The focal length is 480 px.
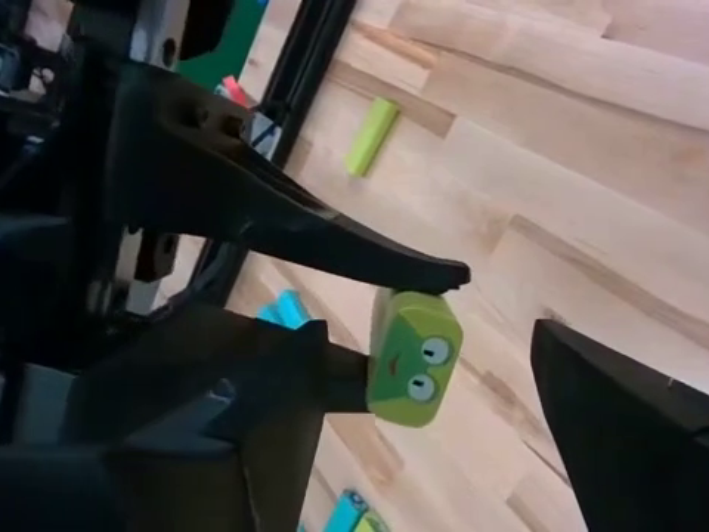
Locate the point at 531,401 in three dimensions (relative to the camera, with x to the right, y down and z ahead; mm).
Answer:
(123, 94, 324)

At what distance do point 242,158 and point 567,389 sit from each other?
0.098 meters

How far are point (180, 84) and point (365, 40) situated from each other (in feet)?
1.448

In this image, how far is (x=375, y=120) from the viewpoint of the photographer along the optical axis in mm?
460

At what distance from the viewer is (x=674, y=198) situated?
0.272 m

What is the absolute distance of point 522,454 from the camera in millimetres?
324

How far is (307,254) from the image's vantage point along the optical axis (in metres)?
0.110

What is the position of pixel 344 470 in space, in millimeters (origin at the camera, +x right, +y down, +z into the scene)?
(-8, 189, 447)

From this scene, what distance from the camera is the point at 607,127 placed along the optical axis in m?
0.305

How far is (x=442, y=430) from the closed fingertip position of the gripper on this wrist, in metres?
0.293

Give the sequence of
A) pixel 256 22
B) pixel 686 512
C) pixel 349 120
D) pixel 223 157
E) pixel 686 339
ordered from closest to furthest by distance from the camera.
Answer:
pixel 686 512 → pixel 223 157 → pixel 686 339 → pixel 349 120 → pixel 256 22

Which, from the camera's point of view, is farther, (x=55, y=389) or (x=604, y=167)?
(x=604, y=167)

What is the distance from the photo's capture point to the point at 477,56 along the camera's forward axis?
0.389 metres

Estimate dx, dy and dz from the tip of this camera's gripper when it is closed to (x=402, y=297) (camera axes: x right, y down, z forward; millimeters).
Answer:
(-9, -11, 2)

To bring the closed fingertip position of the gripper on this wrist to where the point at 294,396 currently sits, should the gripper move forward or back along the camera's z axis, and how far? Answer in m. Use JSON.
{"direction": "back", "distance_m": 0.030}

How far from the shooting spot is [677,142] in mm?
274

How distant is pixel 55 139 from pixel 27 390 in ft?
0.182

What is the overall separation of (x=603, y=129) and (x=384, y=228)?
8.01 inches

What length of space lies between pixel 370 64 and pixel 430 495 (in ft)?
1.330

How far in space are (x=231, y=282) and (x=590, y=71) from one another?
469 millimetres

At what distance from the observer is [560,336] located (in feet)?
0.305

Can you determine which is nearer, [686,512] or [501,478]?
[686,512]

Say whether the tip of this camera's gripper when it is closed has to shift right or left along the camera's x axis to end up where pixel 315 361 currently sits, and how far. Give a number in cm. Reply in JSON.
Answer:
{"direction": "left", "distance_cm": 2.7}

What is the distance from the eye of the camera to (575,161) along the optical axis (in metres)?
0.319

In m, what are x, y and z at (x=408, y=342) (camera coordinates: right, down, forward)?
(0.012, 0.017, 0.105)

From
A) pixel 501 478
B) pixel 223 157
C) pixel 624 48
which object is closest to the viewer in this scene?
pixel 223 157
